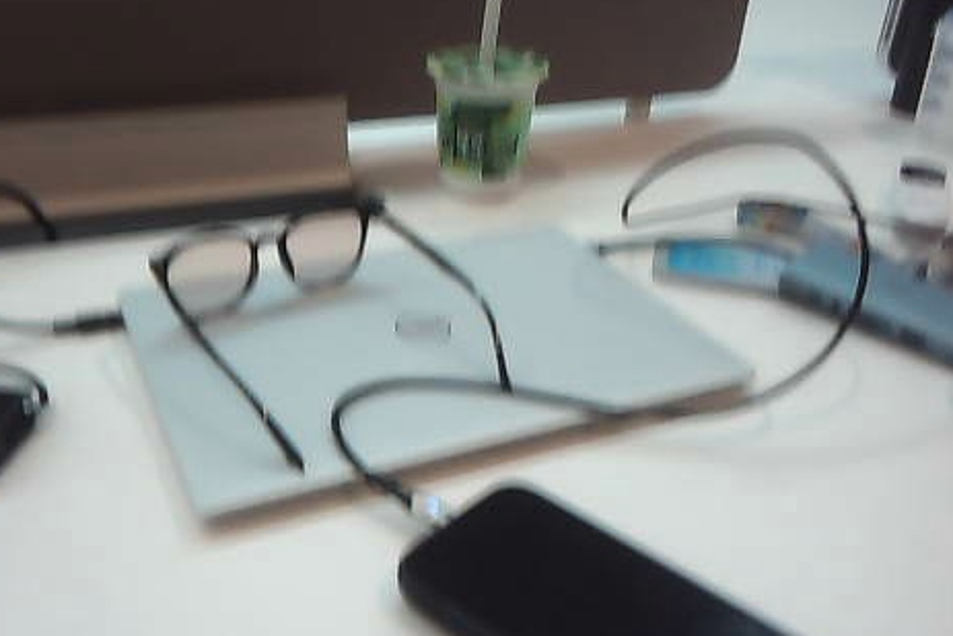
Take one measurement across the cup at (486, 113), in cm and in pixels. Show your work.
Real span ≈ 8.7 cm
Edges: (486, 68), (486, 186)
Span in pixels = 186 - 68 = 118 px
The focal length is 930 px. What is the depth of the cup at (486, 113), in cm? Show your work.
Distance from the camera = focal length × real span / span in pixels = 930 × 8.7 / 118 = 68.6 cm
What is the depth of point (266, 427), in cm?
40.9
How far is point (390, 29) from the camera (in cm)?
77.4
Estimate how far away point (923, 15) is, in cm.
94.4
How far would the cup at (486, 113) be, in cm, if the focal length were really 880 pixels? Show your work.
Distance from the camera = focal length × real span / span in pixels = 880 × 8.7 / 118 = 64.9 cm
